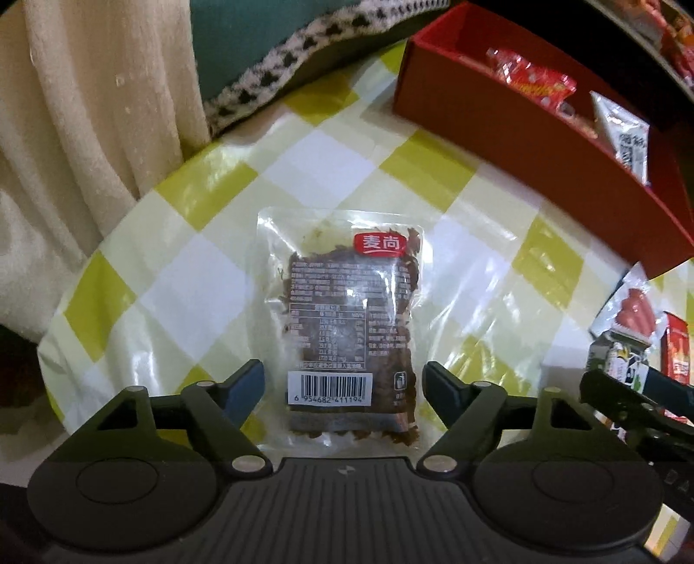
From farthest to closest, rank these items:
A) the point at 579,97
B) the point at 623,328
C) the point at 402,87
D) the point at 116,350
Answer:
the point at 579,97 → the point at 402,87 → the point at 116,350 → the point at 623,328

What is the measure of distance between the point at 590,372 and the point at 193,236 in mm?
242

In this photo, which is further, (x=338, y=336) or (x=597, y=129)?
(x=597, y=129)

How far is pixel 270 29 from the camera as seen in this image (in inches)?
5.38

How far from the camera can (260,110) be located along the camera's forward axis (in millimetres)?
207

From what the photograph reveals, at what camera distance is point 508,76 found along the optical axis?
0.20 m

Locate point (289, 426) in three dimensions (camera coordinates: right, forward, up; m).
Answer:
(-0.026, 0.140, -0.061)

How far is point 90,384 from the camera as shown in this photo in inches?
5.99

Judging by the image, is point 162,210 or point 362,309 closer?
point 362,309

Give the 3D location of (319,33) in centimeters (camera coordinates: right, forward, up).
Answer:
(-1.6, 15.4, 16.2)

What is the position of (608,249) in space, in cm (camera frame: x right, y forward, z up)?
(22.7, 21.0, 3.8)

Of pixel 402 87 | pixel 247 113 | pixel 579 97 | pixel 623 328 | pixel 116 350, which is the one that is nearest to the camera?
pixel 623 328

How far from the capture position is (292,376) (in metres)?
0.14

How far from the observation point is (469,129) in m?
0.20

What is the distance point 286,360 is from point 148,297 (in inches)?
3.90

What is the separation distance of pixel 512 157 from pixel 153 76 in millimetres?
242

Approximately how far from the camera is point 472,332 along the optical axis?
7.11 inches

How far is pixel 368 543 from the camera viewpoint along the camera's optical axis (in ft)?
0.13

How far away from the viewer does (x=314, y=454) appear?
0.460 feet

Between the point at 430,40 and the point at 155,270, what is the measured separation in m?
0.26

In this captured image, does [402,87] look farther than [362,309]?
Yes

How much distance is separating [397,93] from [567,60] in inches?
8.86

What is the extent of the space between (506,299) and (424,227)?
0.07 m
